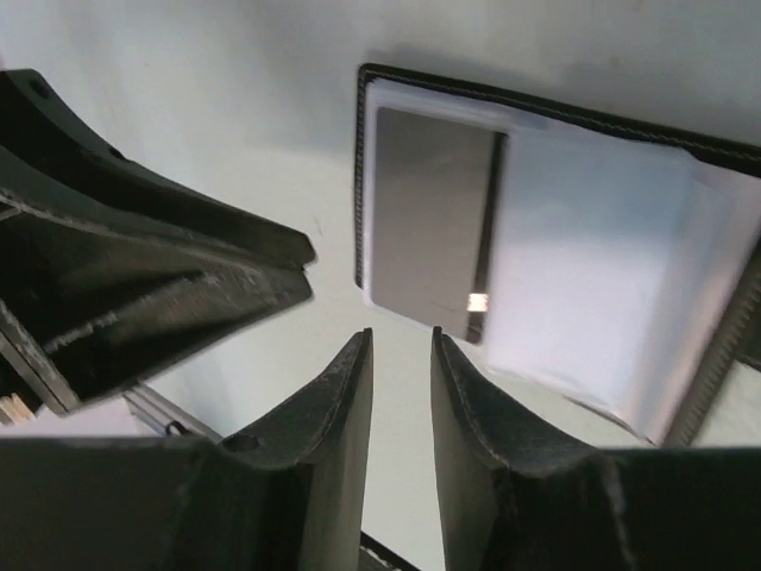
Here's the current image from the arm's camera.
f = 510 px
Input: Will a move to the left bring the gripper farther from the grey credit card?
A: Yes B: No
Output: A
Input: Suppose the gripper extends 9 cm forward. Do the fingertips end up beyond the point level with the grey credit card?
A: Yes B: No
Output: A
